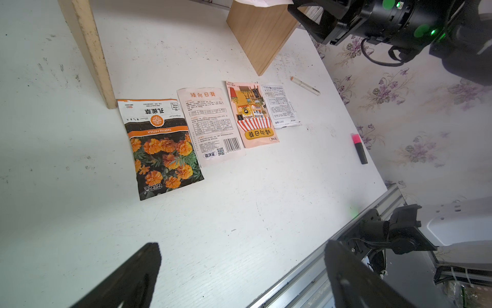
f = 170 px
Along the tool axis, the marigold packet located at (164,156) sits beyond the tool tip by 0.219 metres.
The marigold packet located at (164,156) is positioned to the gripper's left.
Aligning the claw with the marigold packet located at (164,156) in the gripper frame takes 0.144 metres left and 0.063 metres down.
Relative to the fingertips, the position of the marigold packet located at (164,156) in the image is higher.
